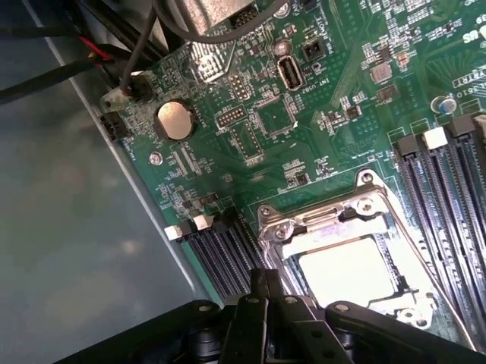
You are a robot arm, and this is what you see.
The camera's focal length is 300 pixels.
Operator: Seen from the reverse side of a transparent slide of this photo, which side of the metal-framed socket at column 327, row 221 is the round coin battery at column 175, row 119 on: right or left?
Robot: right
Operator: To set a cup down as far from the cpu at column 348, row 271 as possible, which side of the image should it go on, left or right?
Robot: left
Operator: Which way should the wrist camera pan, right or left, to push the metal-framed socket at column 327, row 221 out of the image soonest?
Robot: left
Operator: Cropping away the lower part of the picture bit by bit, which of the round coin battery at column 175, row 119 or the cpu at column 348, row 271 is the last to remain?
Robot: the round coin battery
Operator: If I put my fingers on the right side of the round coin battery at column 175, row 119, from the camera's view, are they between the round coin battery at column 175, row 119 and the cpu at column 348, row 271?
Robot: yes
